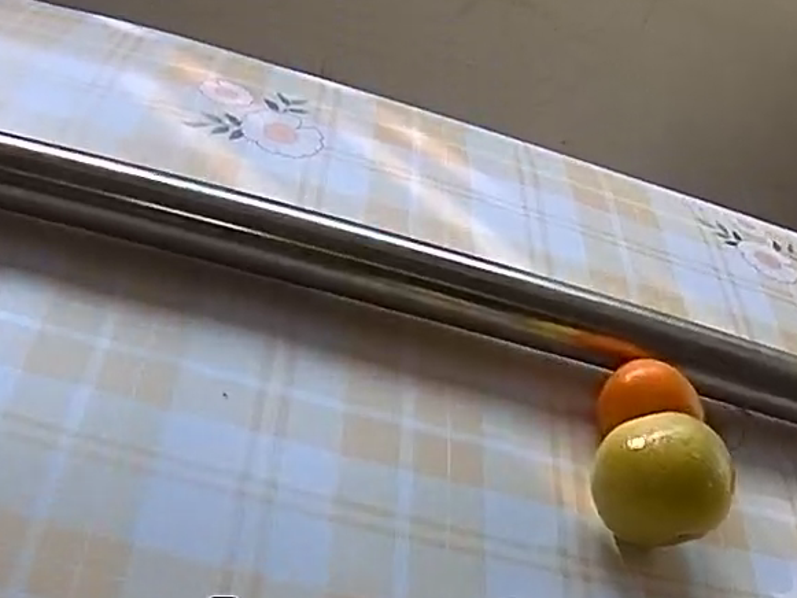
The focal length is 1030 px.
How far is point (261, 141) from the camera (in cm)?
45.5
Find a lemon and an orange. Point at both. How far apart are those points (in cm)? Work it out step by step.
Lemon: at (664, 479), depth: about 31.6 cm
Orange: at (649, 386), depth: about 35.6 cm
Offset across the image: about 3.0 cm
Depth offset = 35.6 - 31.6 = 4.0 cm
Distance = sqrt(offset across the image^2 + depth offset^2) = sqrt(3.0^2 + 4.0^2) = 5.0 cm
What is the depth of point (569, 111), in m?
1.534
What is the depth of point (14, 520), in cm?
27.4
